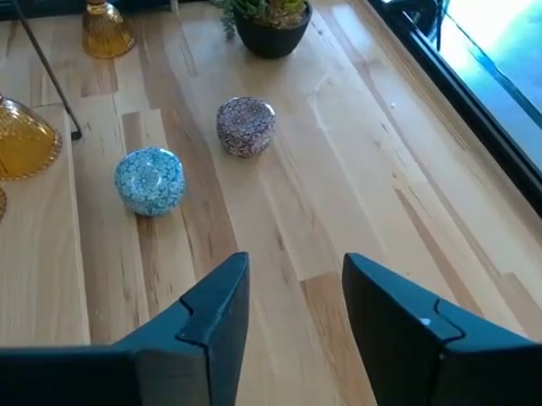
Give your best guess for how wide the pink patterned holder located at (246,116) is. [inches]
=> 2.3 inches
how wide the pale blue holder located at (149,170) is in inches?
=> 2.4 inches
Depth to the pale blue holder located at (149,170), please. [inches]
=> 13.3 inches
